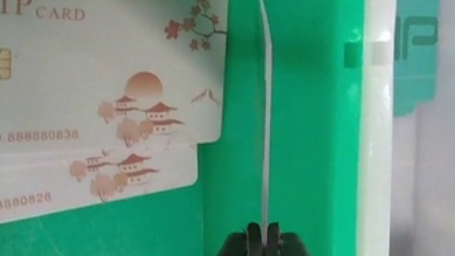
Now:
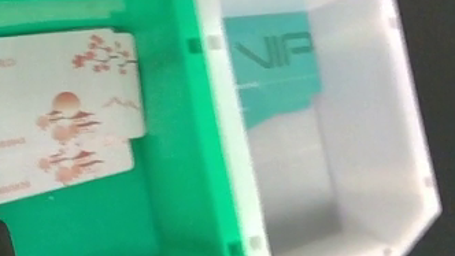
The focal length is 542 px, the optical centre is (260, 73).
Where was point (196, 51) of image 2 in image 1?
[354, 63]
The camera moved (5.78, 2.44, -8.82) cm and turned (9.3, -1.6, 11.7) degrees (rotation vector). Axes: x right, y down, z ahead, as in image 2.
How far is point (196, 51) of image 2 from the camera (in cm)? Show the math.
In image 1: (354, 63)
Lens distortion: small
With the camera's turn undone = (354, 63) rotated by (-9.3, 1.6, -11.7) degrees = (375, 130)
Disparity in x = 375 − 196 = 179 px
Pixels from centre = 375 − 260 = 115 px
Depth = (focal length × move right − pixels from centre × move ahead) / disparity = (542 × 5.78 − 115 × (-8.82)) / 179 = (3132.76 − (-1014.3)) / 179 = 4147.06 / 179 = 23.2 cm
